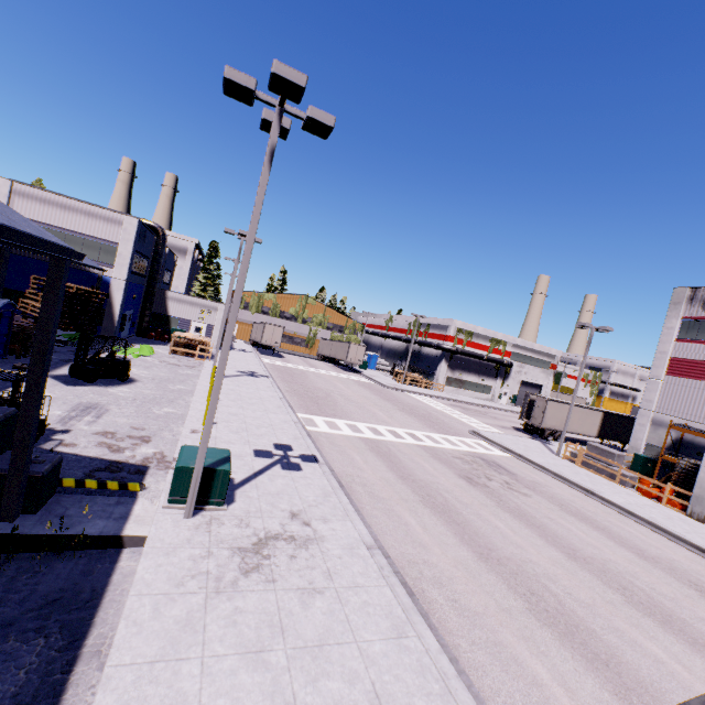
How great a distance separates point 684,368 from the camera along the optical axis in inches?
1053

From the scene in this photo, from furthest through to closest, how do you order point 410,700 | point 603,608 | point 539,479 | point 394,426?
point 394,426, point 539,479, point 603,608, point 410,700

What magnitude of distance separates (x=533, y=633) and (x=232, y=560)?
6.72 meters

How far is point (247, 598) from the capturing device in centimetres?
645

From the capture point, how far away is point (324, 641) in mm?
5961

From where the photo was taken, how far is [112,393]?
1627 centimetres

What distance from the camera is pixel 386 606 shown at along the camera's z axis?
279 inches

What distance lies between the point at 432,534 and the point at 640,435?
27059 mm

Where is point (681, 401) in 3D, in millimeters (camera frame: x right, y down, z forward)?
(24749, 3690, 26531)

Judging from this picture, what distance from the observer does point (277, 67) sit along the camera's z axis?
6.70 meters

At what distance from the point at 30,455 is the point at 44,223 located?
27.4m

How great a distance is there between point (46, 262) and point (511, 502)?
113 ft

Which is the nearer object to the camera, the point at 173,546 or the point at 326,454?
the point at 173,546

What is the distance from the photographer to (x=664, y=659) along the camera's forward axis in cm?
793

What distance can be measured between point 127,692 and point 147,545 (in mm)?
2948

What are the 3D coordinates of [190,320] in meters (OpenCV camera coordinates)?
(-17.31, -3.46, 37.56)

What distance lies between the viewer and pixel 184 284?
226 feet

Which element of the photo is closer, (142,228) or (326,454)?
(326,454)

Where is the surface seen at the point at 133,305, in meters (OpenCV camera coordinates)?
(-20.59, -4.41, 33.19)

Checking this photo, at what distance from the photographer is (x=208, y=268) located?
54531mm

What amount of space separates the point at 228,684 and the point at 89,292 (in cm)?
1581

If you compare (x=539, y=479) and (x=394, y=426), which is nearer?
(x=539, y=479)

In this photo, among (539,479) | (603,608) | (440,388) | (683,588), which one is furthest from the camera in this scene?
(440,388)
